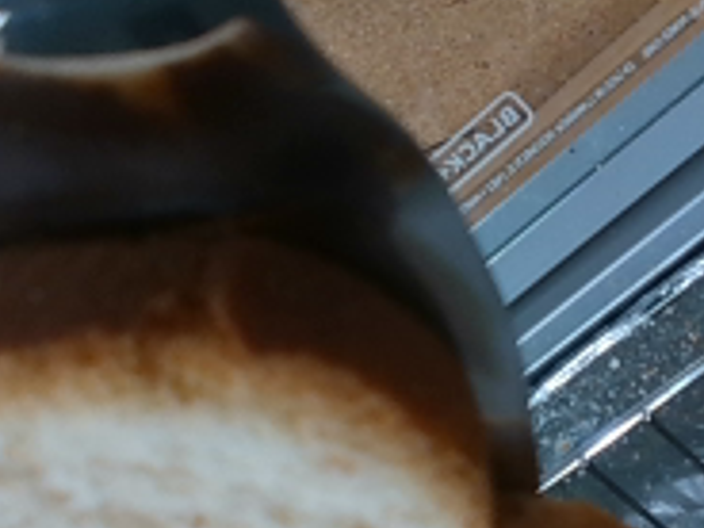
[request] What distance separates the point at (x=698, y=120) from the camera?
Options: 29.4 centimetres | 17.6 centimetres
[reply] 29.4 centimetres
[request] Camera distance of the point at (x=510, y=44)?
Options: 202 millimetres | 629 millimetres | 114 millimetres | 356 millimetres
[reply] 356 millimetres
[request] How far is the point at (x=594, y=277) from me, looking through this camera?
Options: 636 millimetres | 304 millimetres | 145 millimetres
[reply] 304 millimetres
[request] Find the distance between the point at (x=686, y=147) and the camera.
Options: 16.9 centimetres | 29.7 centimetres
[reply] 29.7 centimetres
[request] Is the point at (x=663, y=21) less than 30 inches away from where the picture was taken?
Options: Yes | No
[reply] Yes
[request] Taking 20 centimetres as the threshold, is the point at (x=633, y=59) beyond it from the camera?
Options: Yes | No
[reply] Yes
